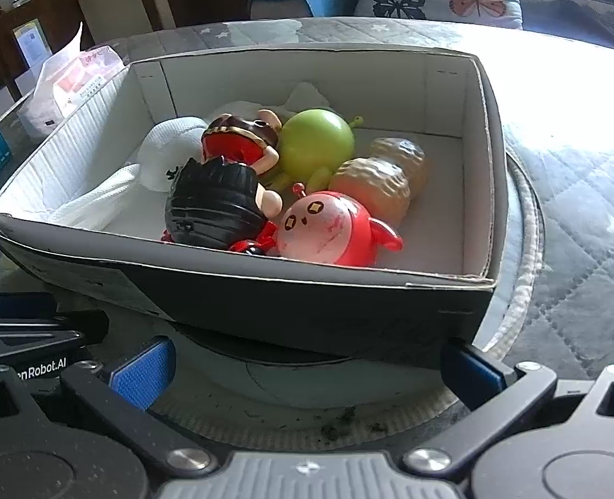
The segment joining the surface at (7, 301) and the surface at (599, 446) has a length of two hundred fifty-one millimetres.
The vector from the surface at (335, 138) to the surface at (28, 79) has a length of three thousand seven hundred two millimetres.
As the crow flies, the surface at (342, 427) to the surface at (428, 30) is four hundred fifty millimetres.
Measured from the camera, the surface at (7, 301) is one hundred eighty-one millimetres away.
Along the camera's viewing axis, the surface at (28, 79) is two thousand six hundred eighty-nine millimetres out.
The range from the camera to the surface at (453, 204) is two hundred forty-three millimetres.
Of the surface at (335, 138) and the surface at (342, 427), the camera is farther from the surface at (335, 138).
